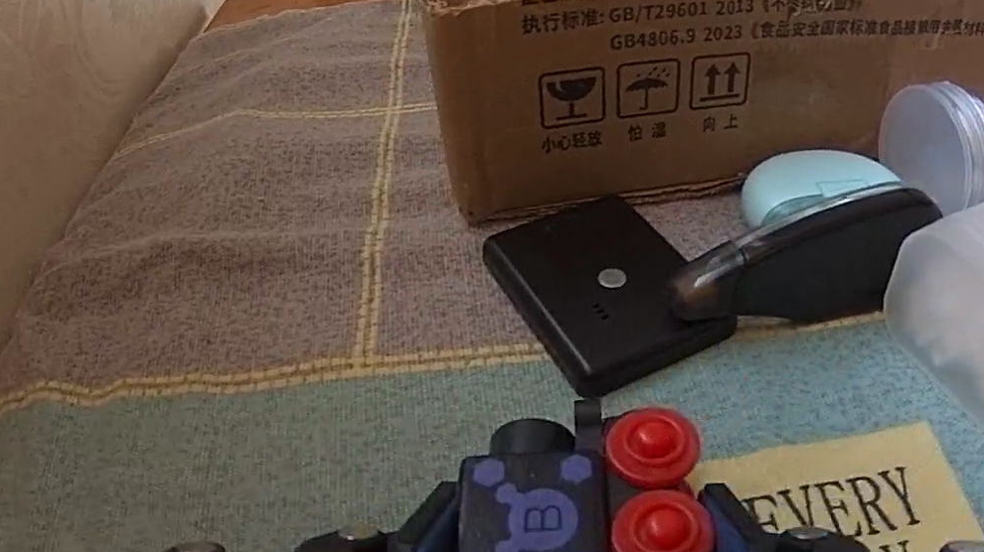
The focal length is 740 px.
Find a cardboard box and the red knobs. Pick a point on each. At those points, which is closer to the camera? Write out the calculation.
Cardboard box: pixel (752, 56), depth: about 22.0 cm
Red knobs: pixel (658, 532), depth: about 12.5 cm
Depths: 12.5 < 22.0
Closer to the camera: red knobs
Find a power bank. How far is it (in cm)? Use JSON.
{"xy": [608, 294], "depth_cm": 20.7}
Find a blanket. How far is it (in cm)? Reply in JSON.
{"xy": [196, 453], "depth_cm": 17.7}
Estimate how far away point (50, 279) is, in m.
0.22
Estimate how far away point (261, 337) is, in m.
0.21
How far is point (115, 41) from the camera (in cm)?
31.0
